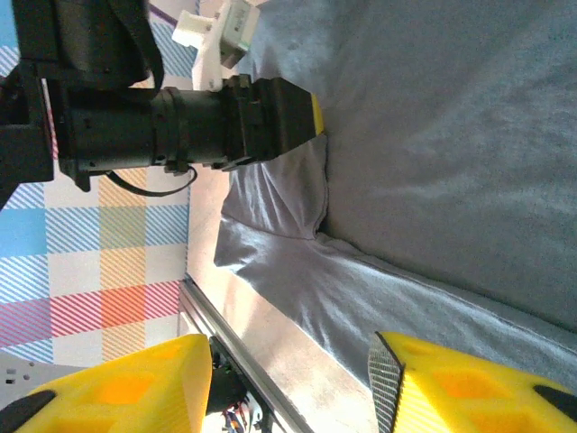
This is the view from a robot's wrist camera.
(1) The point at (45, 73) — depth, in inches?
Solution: 7.7 in
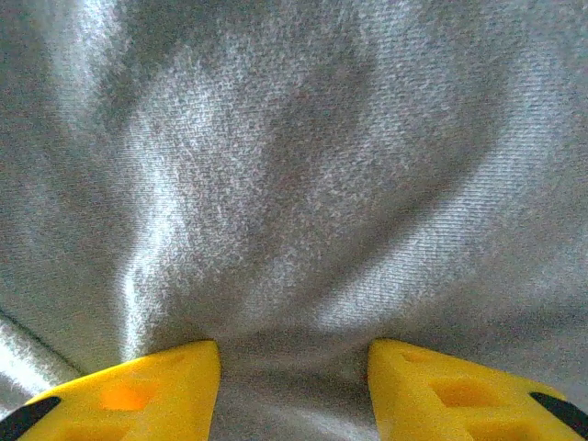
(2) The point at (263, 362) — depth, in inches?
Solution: 3.6 in
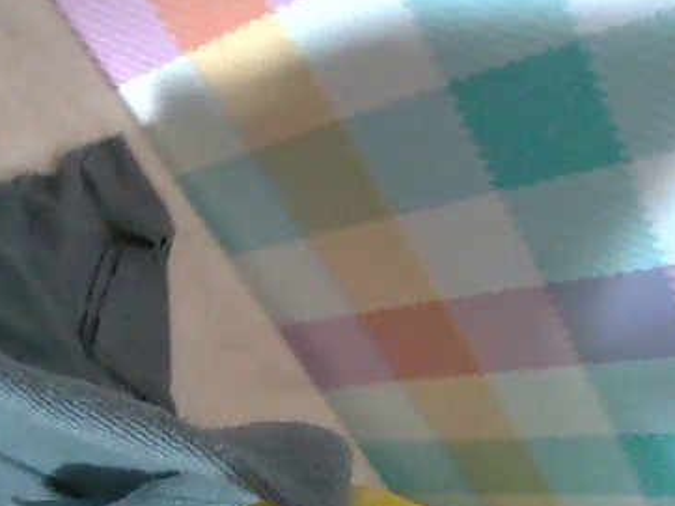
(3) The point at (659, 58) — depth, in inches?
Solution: 16.2 in
